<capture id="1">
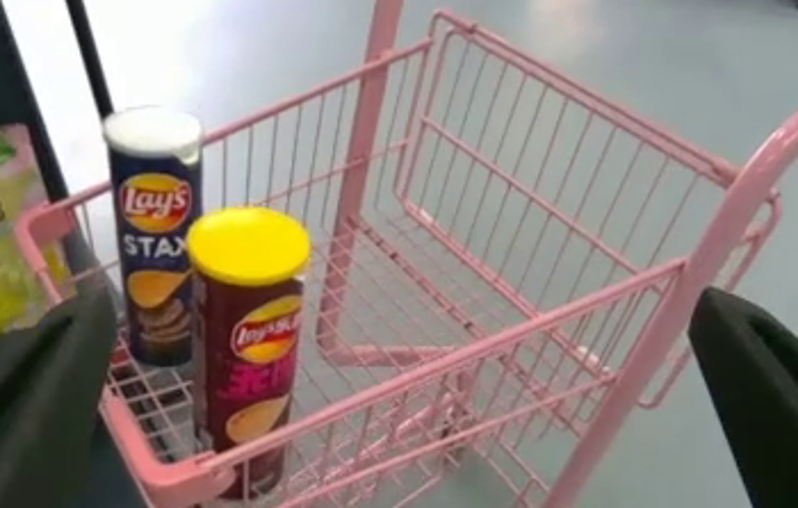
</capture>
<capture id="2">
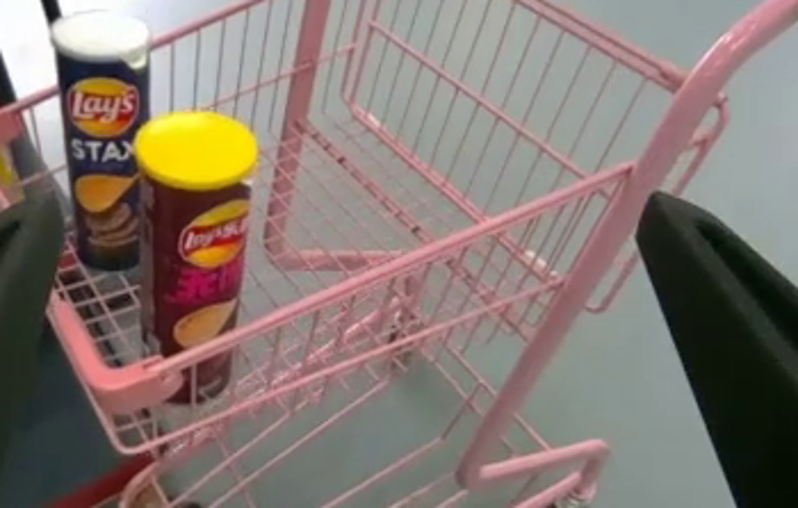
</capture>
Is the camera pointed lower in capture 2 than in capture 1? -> yes
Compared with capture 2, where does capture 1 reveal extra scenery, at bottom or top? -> top
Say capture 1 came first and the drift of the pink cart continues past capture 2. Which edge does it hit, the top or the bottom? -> the top
